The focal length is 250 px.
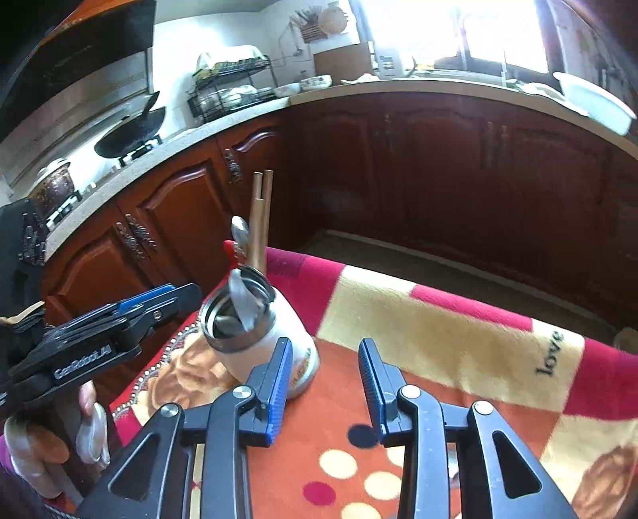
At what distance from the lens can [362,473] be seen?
0.643ft

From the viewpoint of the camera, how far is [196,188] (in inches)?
27.65

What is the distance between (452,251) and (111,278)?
1260mm

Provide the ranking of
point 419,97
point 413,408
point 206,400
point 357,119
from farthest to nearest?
point 357,119 > point 419,97 > point 206,400 > point 413,408

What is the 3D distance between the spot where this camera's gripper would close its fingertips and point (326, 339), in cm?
19.0

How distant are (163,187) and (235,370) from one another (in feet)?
2.203

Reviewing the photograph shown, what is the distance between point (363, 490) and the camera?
0.597 feet

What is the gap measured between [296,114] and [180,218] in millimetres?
654

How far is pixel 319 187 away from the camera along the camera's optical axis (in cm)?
111.9

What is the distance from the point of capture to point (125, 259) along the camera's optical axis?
57.0cm

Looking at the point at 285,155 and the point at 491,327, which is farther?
the point at 285,155

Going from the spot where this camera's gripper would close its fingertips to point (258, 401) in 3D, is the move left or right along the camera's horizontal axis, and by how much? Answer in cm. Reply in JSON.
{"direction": "left", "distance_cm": 2.2}

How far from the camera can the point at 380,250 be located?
115.9cm

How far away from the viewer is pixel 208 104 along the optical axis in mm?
955

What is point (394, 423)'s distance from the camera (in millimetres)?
66

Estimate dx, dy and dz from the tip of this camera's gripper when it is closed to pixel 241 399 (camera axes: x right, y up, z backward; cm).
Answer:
(-2.8, -0.2, 5.6)

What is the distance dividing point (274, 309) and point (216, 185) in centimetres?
73.1

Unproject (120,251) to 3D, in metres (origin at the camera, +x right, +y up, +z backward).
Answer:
(-0.599, 0.096, -0.549)

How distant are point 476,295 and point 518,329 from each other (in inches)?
30.59

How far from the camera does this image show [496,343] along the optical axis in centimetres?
21.6

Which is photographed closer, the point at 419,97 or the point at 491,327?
the point at 491,327

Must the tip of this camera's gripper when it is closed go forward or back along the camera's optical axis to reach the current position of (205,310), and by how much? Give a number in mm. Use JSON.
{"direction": "forward", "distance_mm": 104}

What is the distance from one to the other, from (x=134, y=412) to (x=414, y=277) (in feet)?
3.436

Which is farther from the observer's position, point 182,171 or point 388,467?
point 182,171

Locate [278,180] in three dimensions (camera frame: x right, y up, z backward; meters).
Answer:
(-0.188, 0.447, -0.990)

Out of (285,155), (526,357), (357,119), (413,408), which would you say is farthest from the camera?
(285,155)

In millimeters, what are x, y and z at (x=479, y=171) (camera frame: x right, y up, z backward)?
(526, 374, -636)
